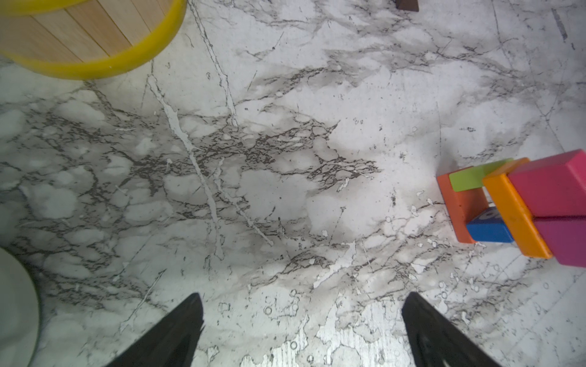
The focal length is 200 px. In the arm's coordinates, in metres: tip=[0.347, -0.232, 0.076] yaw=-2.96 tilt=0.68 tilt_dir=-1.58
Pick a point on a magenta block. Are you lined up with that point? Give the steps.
Magenta block: at (538, 177)
Where the gripper would land, going straight down: (286, 275)
Gap right in the picture ≈ 0.142 m
Gap up in the picture ≈ 0.060 m
Picture right, in the arm's axes = (cos(yaw), sin(yaw)) = (cos(-2.96), sin(-2.96)) = (-0.984, -0.181)
Picture up, in the arm's axes = (-sin(yaw), cos(yaw)) = (0.181, -0.984)
Move = gap right * picture right + gap up * picture up = 0.142 * (-0.984, -0.181) + 0.060 * (0.181, -0.984) = (-0.129, -0.085) m
New position = tip + move = (0.347, -0.232) + (-0.129, -0.085) = (0.218, -0.317) m
Distance to move = sqrt((-0.129)^2 + (-0.085)^2) = 0.154 m
Lined up (within 0.02 m)? 0.154 >= 0.02, so no
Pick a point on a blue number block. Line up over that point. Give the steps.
Blue number block: at (487, 227)
Where the gripper would land, going straight down: (286, 275)
Gap right in the picture ≈ 0.152 m
Gap up in the picture ≈ 0.034 m
Picture right, in the arm's axes = (cos(yaw), sin(yaw)) = (cos(-2.96), sin(-2.96)) = (-0.984, -0.181)
Picture up, in the arm's axes = (-sin(yaw), cos(yaw)) = (0.181, -0.984)
Move = gap right * picture right + gap up * picture up = 0.152 * (-0.984, -0.181) + 0.034 * (0.181, -0.984) = (-0.143, -0.061) m
New position = tip + move = (0.347, -0.232) + (-0.143, -0.061) = (0.204, -0.293) m
Distance to move = sqrt((-0.143)^2 + (-0.061)^2) = 0.155 m
Lined up before moving (within 0.02 m)? 0.155 >= 0.02, so no
